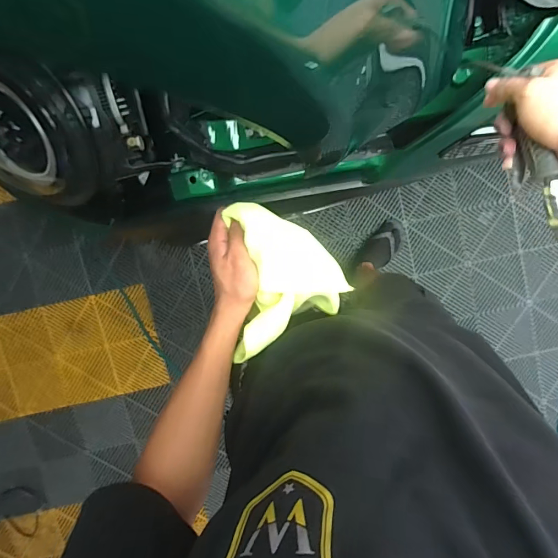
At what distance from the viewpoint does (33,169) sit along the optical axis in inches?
29.19

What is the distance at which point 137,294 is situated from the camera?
4.705 ft

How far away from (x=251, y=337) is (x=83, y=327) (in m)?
1.238

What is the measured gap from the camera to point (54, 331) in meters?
1.470

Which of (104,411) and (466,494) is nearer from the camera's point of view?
(466,494)

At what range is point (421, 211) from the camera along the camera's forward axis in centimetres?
143.8

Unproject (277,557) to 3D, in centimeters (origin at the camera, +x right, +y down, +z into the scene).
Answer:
(-0.1, 14.5, 20.4)

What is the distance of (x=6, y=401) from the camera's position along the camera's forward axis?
1.488m

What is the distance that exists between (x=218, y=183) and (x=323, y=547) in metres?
0.585

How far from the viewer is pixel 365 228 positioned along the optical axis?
4.761 feet

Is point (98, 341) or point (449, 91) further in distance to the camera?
point (98, 341)

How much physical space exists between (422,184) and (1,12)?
1278 millimetres

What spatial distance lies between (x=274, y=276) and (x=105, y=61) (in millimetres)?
417

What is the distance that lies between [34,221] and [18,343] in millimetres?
453

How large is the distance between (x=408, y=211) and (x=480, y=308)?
469 millimetres

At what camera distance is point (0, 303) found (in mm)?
1522

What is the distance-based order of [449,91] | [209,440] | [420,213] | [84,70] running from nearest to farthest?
[209,440] < [84,70] < [449,91] < [420,213]

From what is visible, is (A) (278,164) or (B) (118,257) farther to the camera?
(B) (118,257)

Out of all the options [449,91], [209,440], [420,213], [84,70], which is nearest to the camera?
[209,440]

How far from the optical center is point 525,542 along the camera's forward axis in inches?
7.42

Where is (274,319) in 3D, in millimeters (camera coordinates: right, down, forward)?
(-6, 50, 476)

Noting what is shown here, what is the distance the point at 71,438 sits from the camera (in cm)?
151.6

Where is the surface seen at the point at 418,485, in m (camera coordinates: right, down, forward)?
(0.079, 0.116, 0.221)
